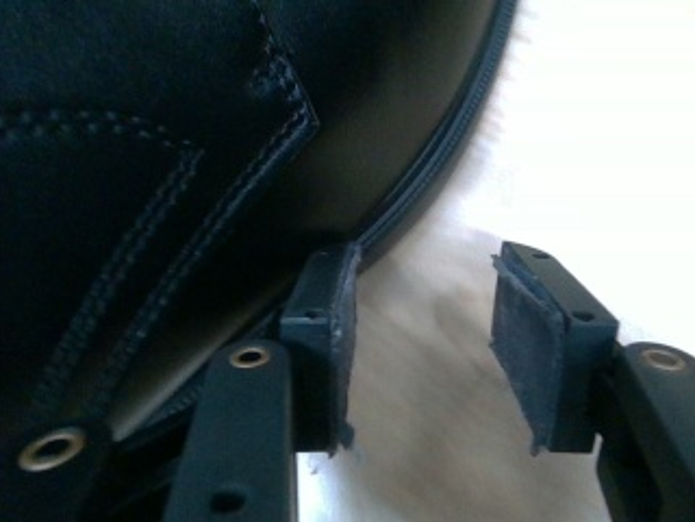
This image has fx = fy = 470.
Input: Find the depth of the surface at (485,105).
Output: The surface at (485,105) sits about 5.4 in away.
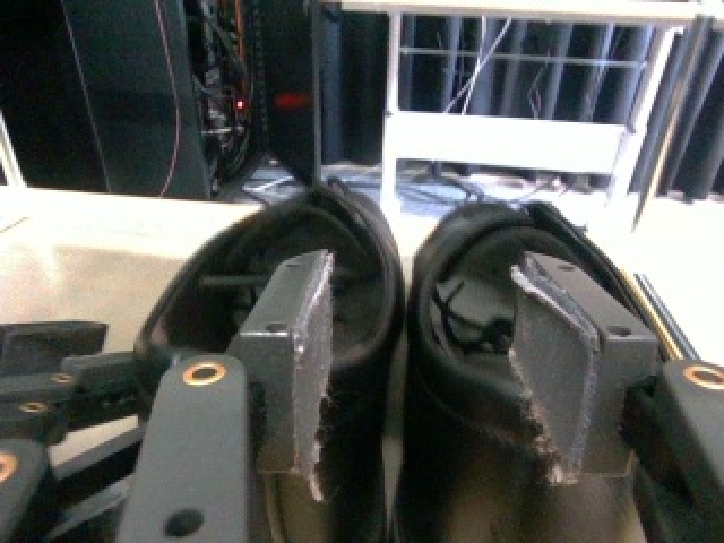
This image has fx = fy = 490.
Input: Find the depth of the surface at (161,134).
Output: The surface at (161,134) sits about 58.4 in away.
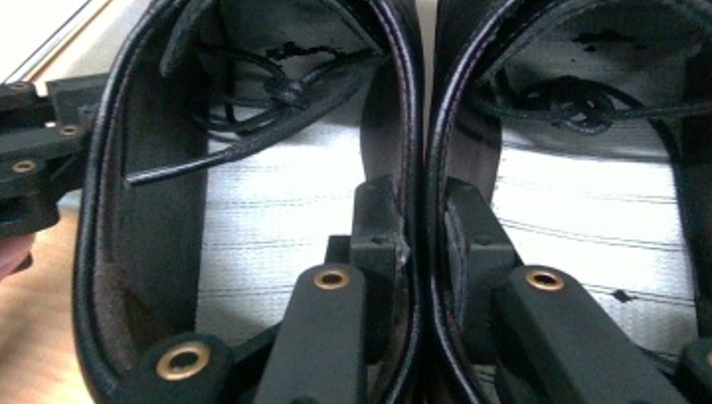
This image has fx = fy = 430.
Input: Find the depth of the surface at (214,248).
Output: The surface at (214,248) sits about 7.8 in away.
